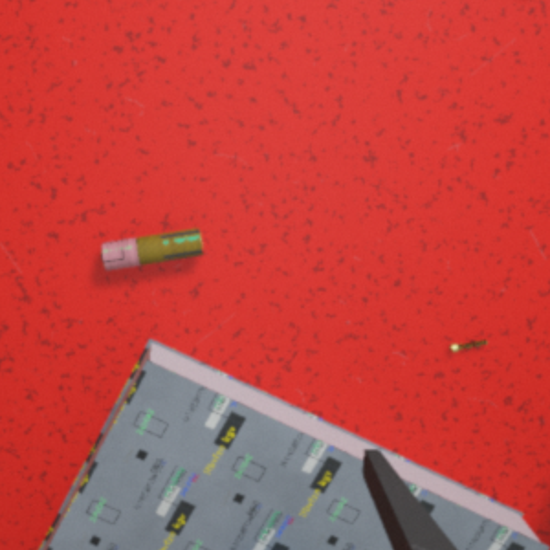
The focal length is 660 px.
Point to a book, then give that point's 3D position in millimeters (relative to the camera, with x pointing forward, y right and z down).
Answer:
(239,499), at (354, -20, 116)

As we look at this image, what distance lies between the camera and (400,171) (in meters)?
0.344

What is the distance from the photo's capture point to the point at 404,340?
1.219 ft

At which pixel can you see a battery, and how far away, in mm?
[153, 248], 324 mm

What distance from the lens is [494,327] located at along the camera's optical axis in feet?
1.235

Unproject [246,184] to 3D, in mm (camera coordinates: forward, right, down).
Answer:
(335, -15, -46)

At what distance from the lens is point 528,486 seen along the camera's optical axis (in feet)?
1.338

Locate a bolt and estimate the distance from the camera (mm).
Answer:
(466,345), 373 mm

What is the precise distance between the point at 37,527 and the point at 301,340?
185 millimetres

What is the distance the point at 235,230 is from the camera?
34.1cm

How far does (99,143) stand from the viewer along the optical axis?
0.319 meters

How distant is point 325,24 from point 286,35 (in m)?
0.019

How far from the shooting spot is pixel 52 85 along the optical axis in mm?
308

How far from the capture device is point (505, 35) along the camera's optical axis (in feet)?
1.089

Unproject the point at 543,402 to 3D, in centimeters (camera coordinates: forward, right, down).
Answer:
(39.3, 14.5, 6.9)
